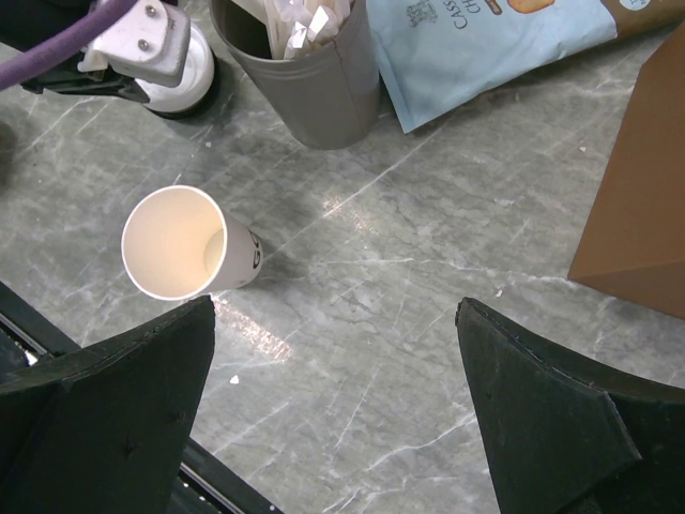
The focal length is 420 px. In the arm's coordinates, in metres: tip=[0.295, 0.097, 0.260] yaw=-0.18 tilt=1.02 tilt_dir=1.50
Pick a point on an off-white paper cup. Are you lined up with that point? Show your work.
Off-white paper cup: at (186, 248)
Going straight down, the gripper lands at: (392, 311)
Gap right in the picture ≈ -0.186 m
Gap up in the picture ≈ 0.056 m
Picture right, in the arm's axes = (cos(yaw), sin(yaw)) = (cos(-0.18), sin(-0.18)) = (0.984, -0.179)
Picture up, in the arm's axes = (-sin(yaw), cos(yaw)) = (0.179, 0.984)
Move = gap right × picture right + gap up × picture up = -0.186 × (0.984, -0.179) + 0.056 × (0.179, 0.984) = (-0.173, 0.088) m
Goal = tip + move = (0.295, 0.097) + (-0.173, 0.088) = (0.122, 0.185) m
Distance to move = √((-0.173)² + 0.088²) = 0.194 m
Lined up (within 0.02 m)? 0.194 ≥ 0.02, so no
